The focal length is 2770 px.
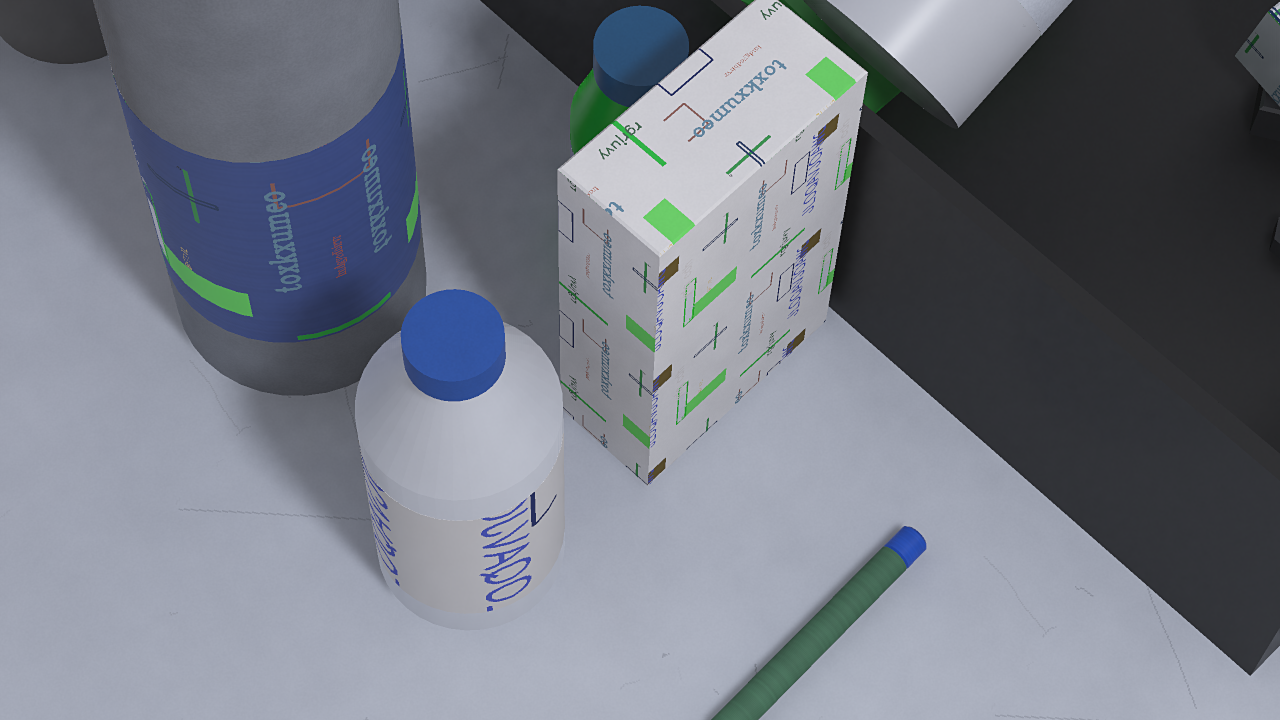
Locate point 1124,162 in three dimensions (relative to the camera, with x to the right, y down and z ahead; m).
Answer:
(0.175, -0.071, 1.000)

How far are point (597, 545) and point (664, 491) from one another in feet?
0.099

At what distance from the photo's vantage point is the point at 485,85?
101.3 cm

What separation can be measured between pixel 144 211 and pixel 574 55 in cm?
16.4

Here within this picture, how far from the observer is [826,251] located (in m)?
0.917

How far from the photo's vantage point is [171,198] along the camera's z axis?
0.854m

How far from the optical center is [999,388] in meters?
0.914

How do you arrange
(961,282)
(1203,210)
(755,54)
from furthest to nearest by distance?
(1203,210) → (961,282) → (755,54)

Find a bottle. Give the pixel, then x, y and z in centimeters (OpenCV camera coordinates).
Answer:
(463, 463), at (-5.2, 3.1, 81.6)

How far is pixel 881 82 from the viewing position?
957mm

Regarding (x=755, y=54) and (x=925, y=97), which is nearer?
(x=755, y=54)

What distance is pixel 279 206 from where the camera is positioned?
0.840 metres

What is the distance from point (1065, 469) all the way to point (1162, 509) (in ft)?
0.145

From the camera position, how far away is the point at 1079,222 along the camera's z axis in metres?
0.988

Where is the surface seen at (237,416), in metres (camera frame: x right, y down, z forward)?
(-0.138, 0.019, 0.950)

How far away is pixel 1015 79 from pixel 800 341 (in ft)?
0.449

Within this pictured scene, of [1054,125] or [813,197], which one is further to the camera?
[1054,125]

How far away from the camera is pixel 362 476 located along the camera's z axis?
3.086 feet
